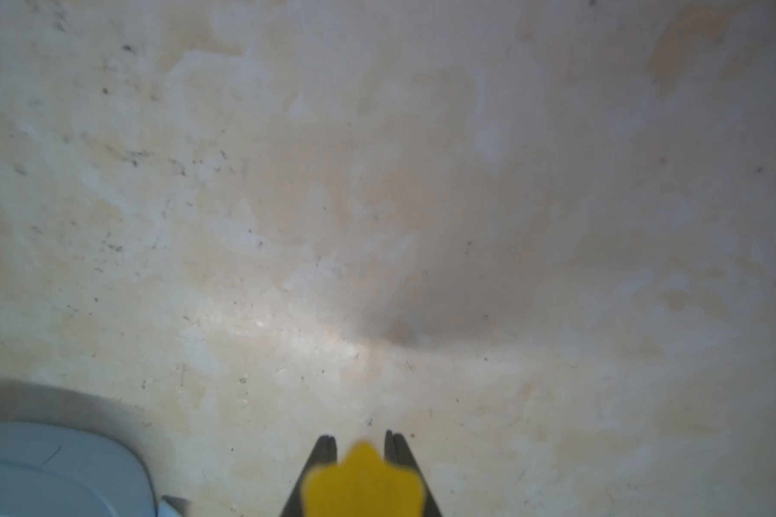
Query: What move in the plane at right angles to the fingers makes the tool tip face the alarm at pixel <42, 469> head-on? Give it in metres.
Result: 0.144 left; 0.043 down
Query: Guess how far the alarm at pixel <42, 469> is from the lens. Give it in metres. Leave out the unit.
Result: 0.129
